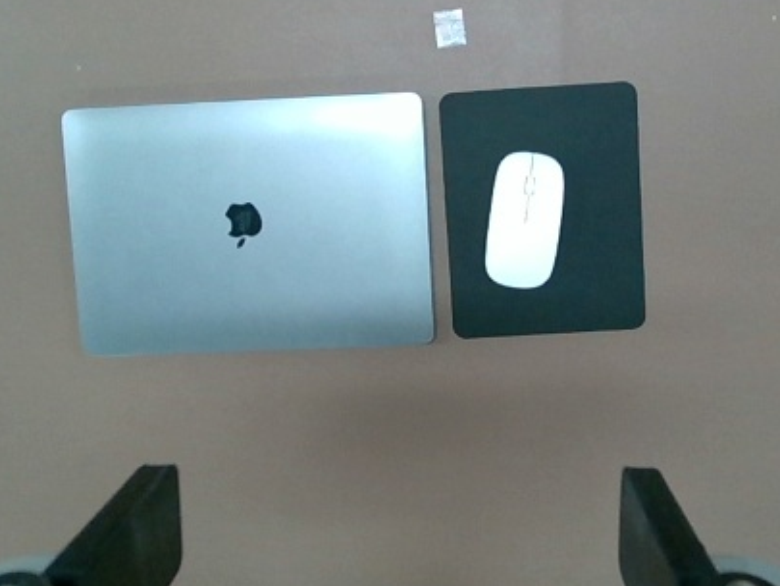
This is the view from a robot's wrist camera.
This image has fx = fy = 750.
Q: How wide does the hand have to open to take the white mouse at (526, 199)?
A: 5.9 cm
